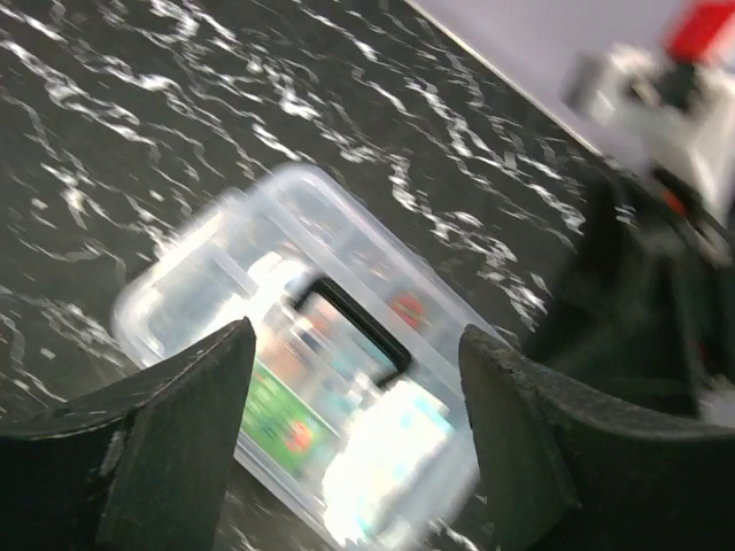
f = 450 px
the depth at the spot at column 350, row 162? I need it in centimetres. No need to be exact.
Looks like 47 centimetres.
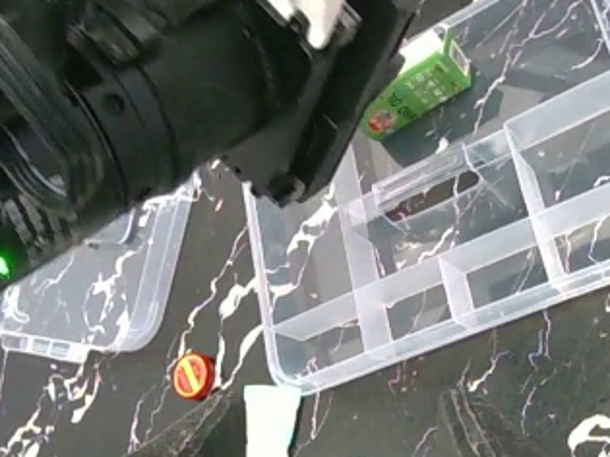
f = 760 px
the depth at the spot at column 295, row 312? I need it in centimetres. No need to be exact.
Looks like 41 centimetres.
